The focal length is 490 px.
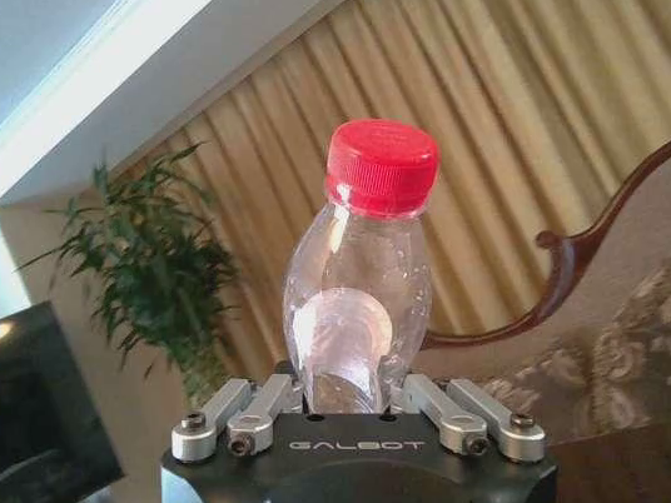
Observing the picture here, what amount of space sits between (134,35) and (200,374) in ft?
4.85

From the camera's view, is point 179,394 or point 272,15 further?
point 179,394

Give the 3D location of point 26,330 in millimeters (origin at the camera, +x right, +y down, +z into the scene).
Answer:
(-1489, 384, 2281)

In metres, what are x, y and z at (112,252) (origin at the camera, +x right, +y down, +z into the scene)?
(-1.015, 0.003, 2.178)

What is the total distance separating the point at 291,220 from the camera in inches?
106.16

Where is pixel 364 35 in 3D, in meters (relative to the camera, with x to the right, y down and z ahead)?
(0.140, -1.048, 2.388)

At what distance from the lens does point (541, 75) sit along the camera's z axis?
209.9 cm

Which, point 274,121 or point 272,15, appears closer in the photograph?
point 272,15

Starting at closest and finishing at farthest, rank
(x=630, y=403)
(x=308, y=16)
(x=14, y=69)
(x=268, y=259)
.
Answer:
(x=630, y=403) < (x=14, y=69) < (x=308, y=16) < (x=268, y=259)

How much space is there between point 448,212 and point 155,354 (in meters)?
1.95

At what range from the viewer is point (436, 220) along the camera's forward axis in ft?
7.75

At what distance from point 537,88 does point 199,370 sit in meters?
1.93

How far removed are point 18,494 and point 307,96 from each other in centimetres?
232.9

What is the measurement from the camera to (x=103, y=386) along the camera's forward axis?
2.65 metres

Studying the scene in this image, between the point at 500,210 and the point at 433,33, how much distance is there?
33.96 inches

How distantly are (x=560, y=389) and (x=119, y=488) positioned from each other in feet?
7.34

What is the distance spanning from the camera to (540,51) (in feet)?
6.87

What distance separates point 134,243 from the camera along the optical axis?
211.8 cm

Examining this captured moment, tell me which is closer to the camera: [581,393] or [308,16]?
[581,393]

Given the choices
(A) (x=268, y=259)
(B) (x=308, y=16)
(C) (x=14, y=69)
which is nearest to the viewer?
(C) (x=14, y=69)

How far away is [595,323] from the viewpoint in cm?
157.0

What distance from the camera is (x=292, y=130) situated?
8.593 ft

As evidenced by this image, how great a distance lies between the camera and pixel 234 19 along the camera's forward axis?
2030mm
